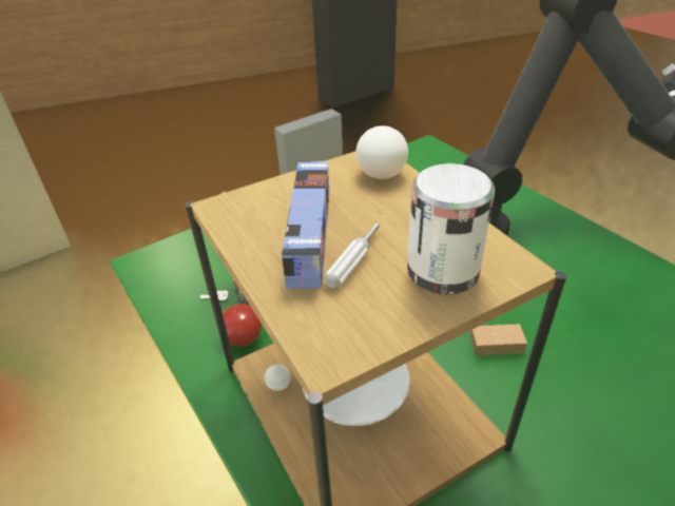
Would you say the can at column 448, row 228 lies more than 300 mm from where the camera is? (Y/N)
Y
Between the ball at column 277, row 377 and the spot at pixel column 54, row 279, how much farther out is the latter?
1566 mm
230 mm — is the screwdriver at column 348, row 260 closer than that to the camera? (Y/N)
N
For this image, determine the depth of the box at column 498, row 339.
872 mm
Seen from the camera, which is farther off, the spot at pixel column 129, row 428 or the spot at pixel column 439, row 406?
the spot at pixel column 129, row 428
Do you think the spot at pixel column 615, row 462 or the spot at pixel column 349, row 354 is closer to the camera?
the spot at pixel column 349, row 354
